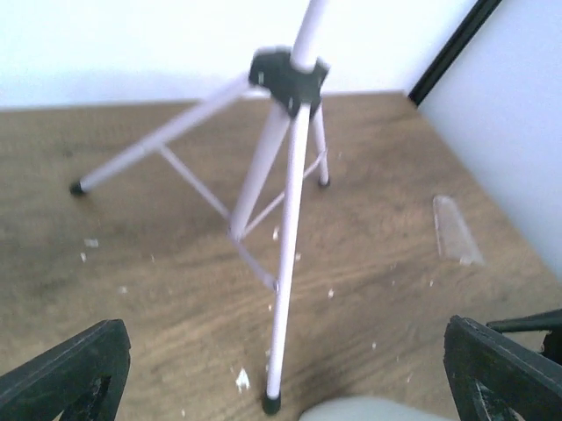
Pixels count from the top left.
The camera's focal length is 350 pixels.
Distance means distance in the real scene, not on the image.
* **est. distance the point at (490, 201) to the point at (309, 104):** 61.7 centimeters
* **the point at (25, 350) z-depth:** 32.8 centimeters
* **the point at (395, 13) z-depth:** 63.3 centimeters
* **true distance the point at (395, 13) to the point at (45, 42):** 56.9 centimeters
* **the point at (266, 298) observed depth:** 43.5 centimeters
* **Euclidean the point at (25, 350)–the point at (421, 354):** 45.6 centimeters
